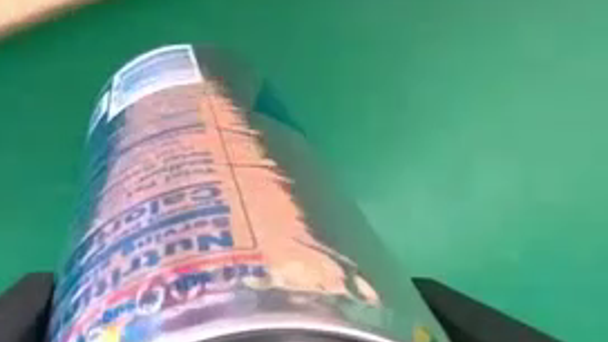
pixel column 57, row 72 range from camera (inches) = 10.3
pixel column 329, row 226 depth estimate (inches) = 3.6
sensor-to-pixel column 430, row 110 distance (inches) = 10.9
